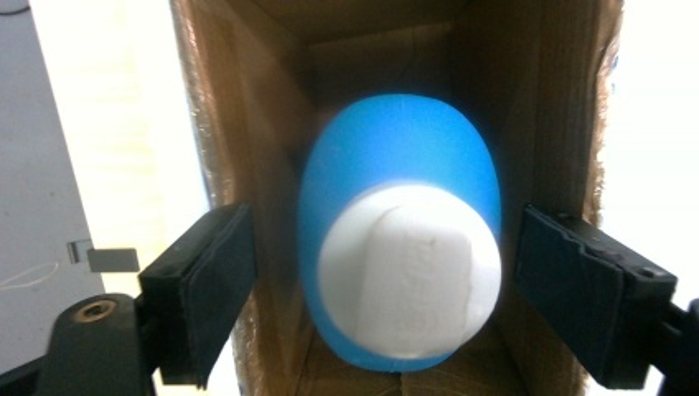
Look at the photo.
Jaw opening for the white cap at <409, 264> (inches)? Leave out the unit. 1.2
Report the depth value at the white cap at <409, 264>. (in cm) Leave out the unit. 5.8
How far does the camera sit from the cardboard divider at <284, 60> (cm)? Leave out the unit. 16.5
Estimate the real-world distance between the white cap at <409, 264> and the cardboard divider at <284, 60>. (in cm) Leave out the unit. 13.6
